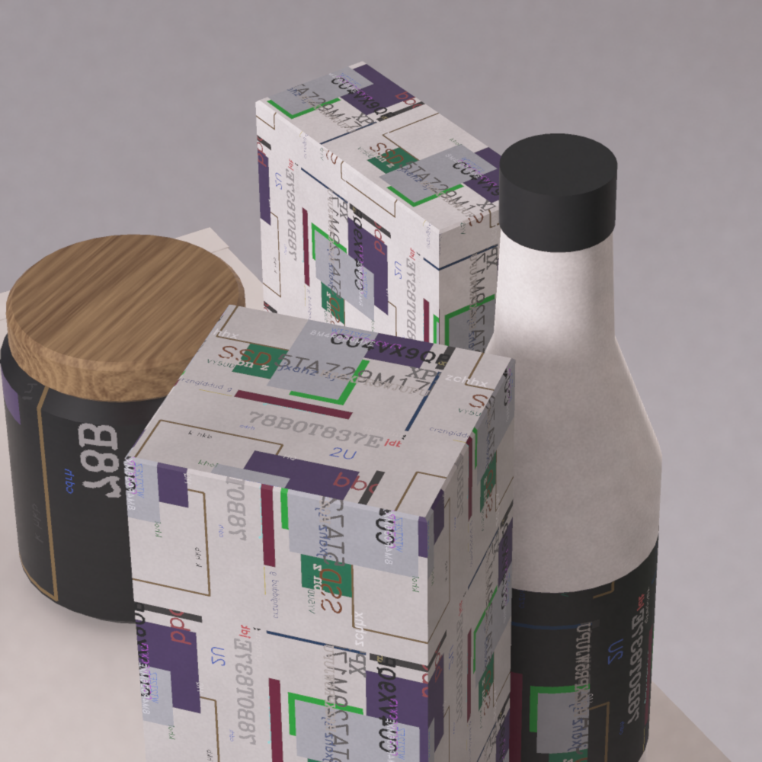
Input: Can you tell how far the bottle at (574, 465) is from the camera?
Output: 83.5 cm
Input: Distance from camera: which is greater, the spot at (699, 339) or the spot at (112, 555)?
Output: the spot at (699, 339)
Input: If I'm looking through this camera, how far away is the spot at (474, 7)?
Output: 354.6 cm
Input: ok so the spot at (179, 452) and the spot at (26, 22), which one is further away from the camera in this shot
Output: the spot at (26, 22)
Input: What is the distance between the camera and the spot at (36, 465)?
Output: 99.2 cm
